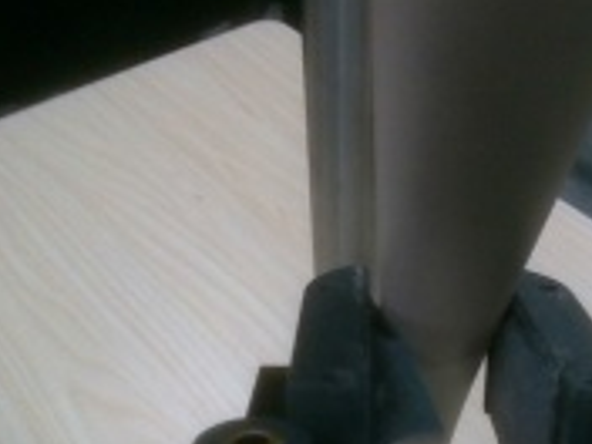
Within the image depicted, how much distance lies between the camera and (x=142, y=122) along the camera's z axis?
0.622m

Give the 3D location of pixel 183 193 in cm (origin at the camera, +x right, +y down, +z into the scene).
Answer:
(-8.2, -2.0, 55.5)

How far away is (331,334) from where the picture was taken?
0.085 meters

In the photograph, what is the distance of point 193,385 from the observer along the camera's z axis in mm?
432

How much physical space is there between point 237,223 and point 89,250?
102mm

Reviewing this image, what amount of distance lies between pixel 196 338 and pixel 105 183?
6.63 inches

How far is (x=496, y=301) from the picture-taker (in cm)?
8.7

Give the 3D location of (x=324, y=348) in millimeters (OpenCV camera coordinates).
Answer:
(3, 14, 82)

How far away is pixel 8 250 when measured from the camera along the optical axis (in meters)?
0.516

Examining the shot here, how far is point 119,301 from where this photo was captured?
479 mm

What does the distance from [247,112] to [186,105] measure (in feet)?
0.173

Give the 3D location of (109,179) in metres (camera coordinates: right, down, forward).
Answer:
(-0.139, -0.030, 0.570)

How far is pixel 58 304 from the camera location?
0.479 m

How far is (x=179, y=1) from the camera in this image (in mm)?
1007

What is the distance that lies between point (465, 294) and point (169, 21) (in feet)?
3.227

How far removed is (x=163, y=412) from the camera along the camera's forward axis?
0.419 metres
